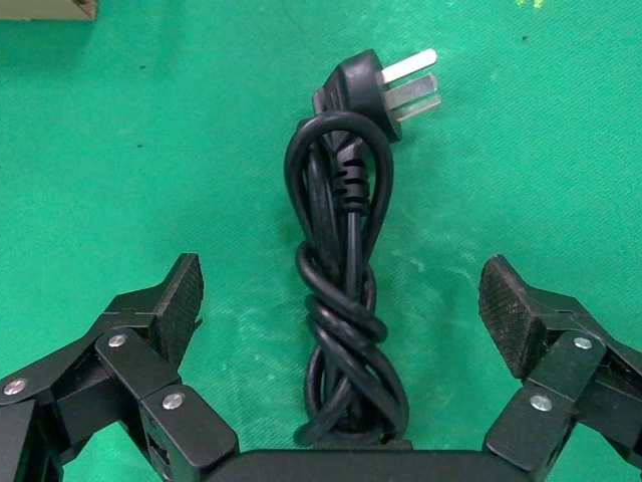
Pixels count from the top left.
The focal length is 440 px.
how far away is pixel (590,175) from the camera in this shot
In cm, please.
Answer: ~18.0 centimeters
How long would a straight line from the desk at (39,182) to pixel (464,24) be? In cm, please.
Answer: ~19.5 centimeters
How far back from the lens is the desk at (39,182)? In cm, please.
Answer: ~19.1 centimeters
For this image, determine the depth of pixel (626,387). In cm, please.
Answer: ~10.1 centimeters
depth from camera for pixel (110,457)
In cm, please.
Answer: ~18.9 centimeters
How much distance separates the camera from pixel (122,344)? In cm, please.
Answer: ~10.3 centimeters
